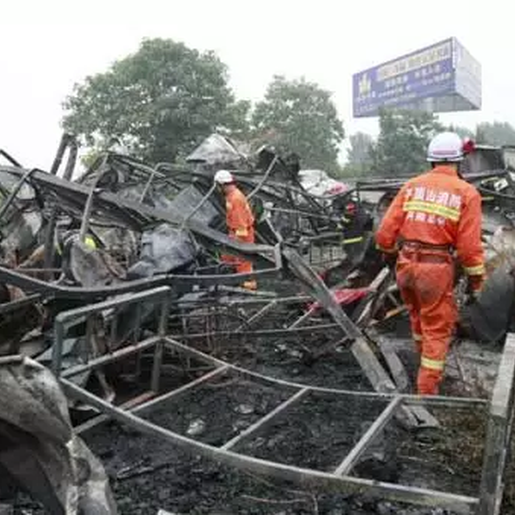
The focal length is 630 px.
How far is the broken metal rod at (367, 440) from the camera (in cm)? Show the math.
Endpoints: (401, 396), (338, 475)
True span ≈ 37.2 cm
Span in pixels = √((401 - 338)² + (475 - 396)²) = 101 px
Depth = focal length · true span / span in pixels = 630 · 37.2 / 101 = 232.0 cm
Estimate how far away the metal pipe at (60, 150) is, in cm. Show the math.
Endpoints: (68, 132), (53, 174)
True span ≈ 37.5 cm
Span in pixels = √((68 - 53)² + (174 - 132)²) = 45 px
Depth = focal length · true span / span in pixels = 630 · 37.5 / 45 = 525.0 cm
